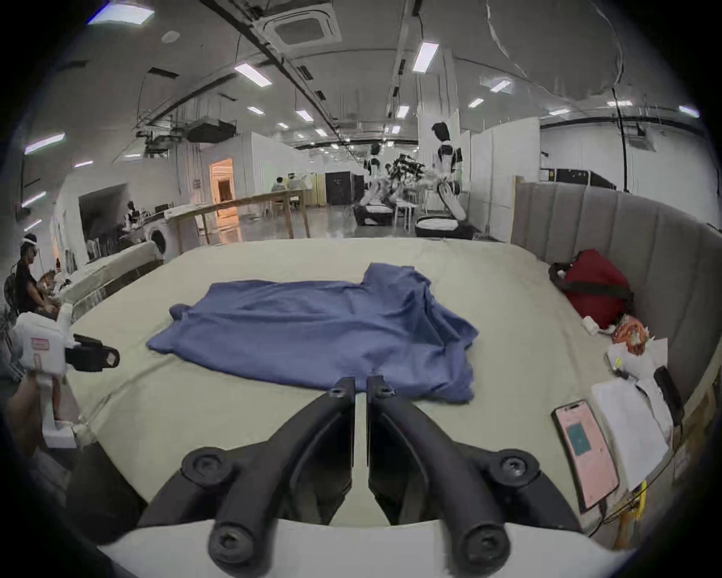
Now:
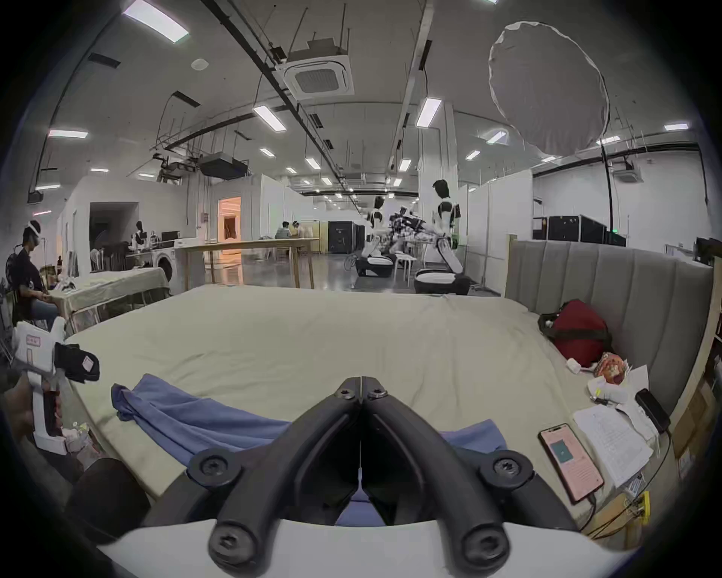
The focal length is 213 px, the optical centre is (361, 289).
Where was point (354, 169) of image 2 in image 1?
[350, 119]
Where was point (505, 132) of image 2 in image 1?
[509, 81]
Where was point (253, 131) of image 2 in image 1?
[238, 90]
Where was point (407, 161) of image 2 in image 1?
[405, 108]
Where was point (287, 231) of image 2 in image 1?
[282, 185]
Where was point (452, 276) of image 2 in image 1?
[455, 222]
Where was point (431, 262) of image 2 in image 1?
[433, 210]
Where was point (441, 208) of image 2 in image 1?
[441, 151]
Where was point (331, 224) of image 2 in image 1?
[328, 175]
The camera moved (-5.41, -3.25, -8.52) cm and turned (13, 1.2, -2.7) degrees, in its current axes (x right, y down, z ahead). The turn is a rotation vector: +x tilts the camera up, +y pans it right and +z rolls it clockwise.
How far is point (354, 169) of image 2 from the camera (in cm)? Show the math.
Same point in image 1: (350, 119)
Lens distortion: too large to triangulate
Estimated depth ≈ 822.6 cm
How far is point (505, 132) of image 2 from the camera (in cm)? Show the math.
Same point in image 1: (509, 81)
Lens distortion: too large to triangulate
Estimated depth ≈ 501.3 cm
